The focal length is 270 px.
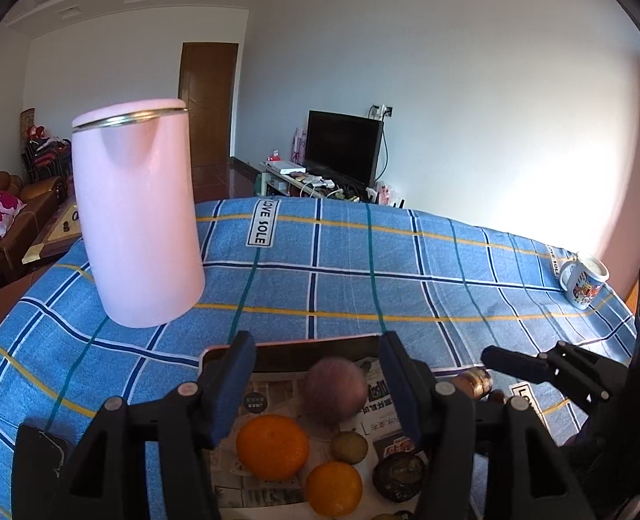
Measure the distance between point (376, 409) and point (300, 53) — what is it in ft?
9.45

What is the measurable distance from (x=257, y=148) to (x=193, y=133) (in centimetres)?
122.2

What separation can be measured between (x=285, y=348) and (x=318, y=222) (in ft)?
0.75

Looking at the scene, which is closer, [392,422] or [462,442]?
[462,442]

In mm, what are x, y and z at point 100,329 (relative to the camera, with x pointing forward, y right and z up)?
(208, -235, -72)

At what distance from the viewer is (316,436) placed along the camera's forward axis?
16.8 centimetres

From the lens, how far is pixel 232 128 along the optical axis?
381.0 centimetres

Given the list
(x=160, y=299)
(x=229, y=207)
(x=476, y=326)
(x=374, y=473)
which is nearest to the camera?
(x=374, y=473)

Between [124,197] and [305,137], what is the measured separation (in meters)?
2.19

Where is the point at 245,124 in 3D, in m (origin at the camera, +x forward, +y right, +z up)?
(3.482, -1.089, 2.013)

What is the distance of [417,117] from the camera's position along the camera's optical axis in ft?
4.46

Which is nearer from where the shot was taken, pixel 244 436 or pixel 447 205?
pixel 244 436

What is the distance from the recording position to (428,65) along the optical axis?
1.16 meters

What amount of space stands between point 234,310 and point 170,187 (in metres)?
0.14

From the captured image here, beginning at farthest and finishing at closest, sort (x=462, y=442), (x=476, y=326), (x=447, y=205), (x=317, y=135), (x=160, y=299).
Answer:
1. (x=317, y=135)
2. (x=447, y=205)
3. (x=476, y=326)
4. (x=160, y=299)
5. (x=462, y=442)

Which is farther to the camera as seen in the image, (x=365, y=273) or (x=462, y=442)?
(x=365, y=273)

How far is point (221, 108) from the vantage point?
352.1cm

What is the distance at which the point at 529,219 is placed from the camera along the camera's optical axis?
0.99m

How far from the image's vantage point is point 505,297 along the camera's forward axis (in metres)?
0.35

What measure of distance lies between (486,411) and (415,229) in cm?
37.1

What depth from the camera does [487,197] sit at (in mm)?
1154

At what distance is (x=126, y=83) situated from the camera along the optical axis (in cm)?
234.8

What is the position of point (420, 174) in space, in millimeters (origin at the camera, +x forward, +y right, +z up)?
(1468, 598, 512)
